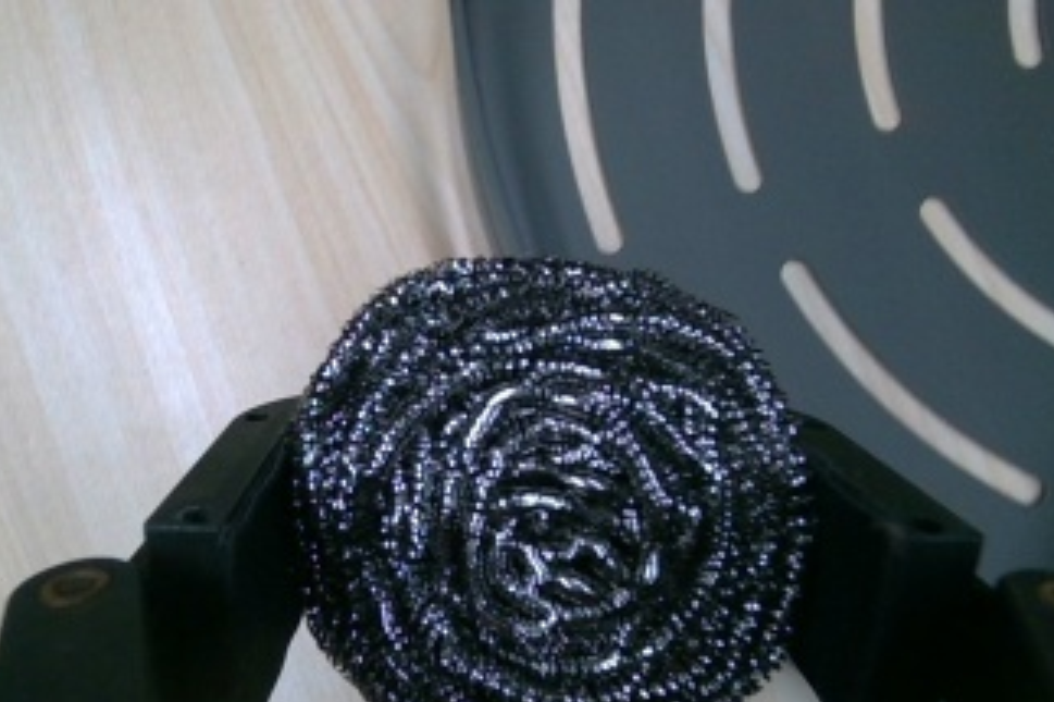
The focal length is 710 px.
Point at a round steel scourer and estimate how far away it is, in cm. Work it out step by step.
Position in the image: (553, 471)
Edge pixels: (301, 519), (804, 519)
Apparent size = 804 - 301 = 503 px
Physical size ≈ 5.6 cm
Distance from the camera = focal length × physical size / apparent size = 710 × 5.6 / 503 = 7.9 cm
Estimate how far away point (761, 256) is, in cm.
18.6
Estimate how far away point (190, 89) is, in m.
0.194
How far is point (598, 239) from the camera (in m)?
0.187
